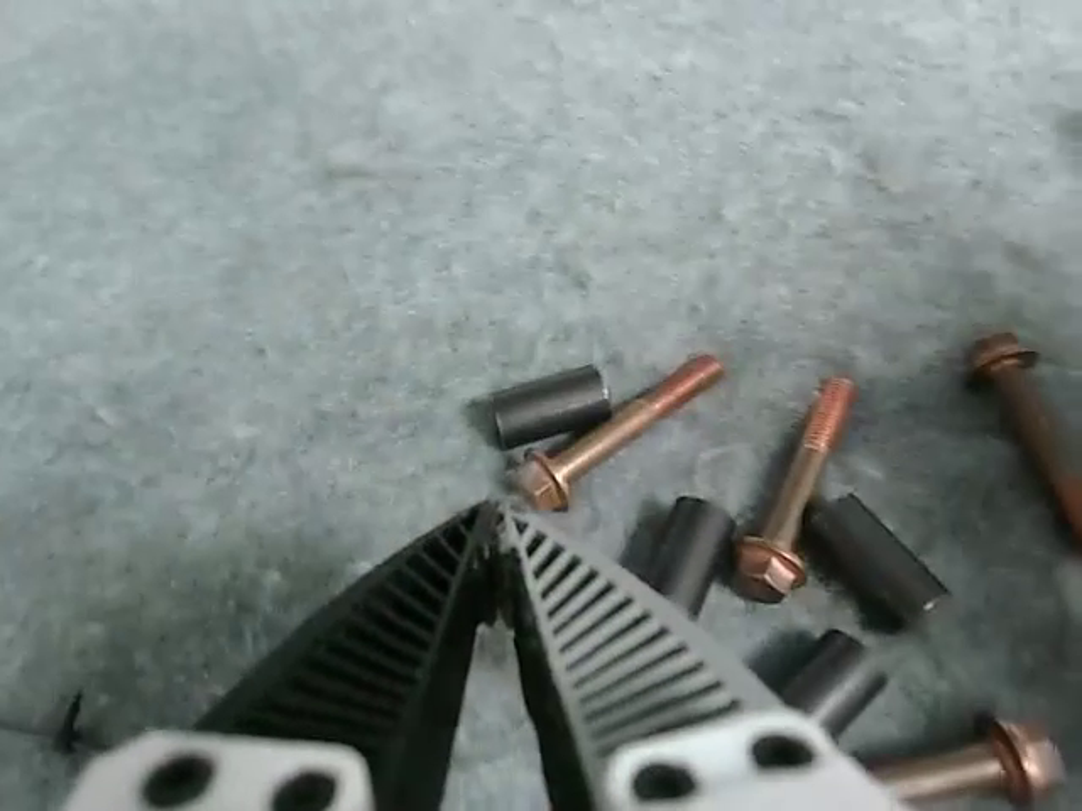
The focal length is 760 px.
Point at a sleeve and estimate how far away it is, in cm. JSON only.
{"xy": [551, 408], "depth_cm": 21.6}
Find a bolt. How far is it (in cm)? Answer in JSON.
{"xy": [616, 431], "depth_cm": 21.6}
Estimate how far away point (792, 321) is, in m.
0.24
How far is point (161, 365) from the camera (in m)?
0.25
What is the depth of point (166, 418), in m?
0.24
